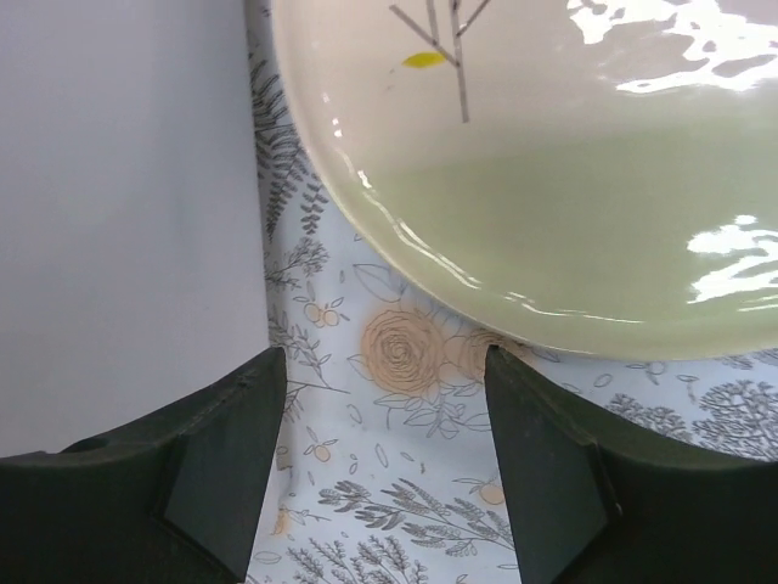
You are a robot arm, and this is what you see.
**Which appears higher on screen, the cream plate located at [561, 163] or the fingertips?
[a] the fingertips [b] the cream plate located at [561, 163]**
b

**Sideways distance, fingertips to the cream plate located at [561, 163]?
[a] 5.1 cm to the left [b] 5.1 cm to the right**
b

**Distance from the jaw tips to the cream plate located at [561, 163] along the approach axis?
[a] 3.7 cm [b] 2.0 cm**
a

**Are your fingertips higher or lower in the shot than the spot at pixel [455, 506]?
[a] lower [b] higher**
b

